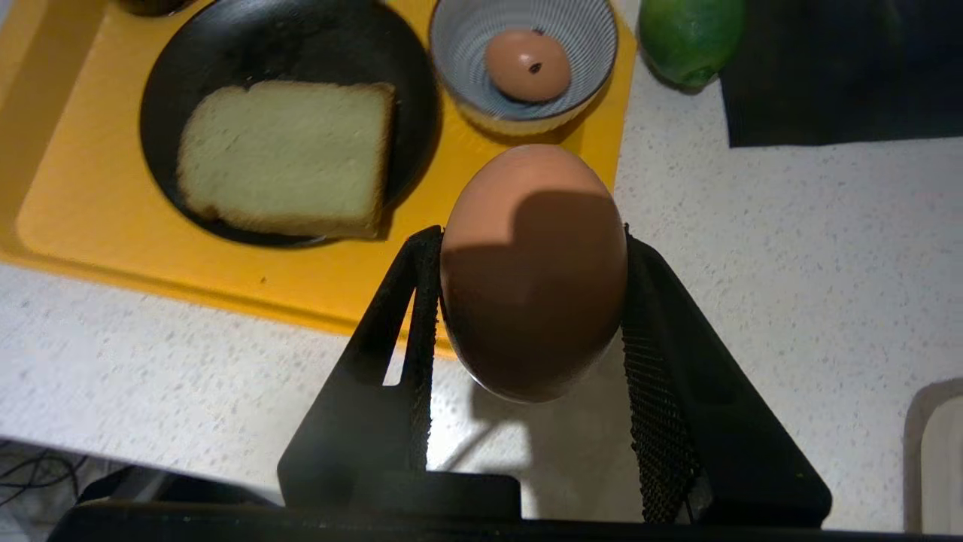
* **sensor-to-lime distance:** 0.31 metres
* **the brown egg at x=527, y=62 aperture needed:** 0.05 metres
* **depth reading for the brown egg at x=527, y=62:** 0.31 metres
